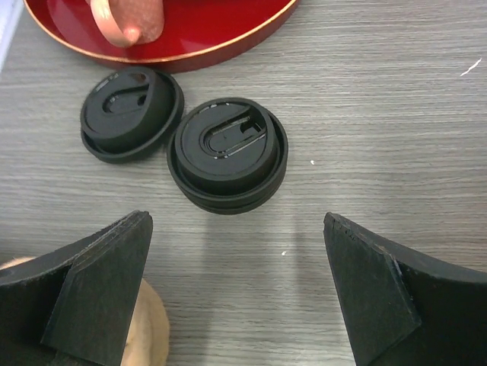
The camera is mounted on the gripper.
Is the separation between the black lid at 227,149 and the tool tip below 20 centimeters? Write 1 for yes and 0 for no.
1
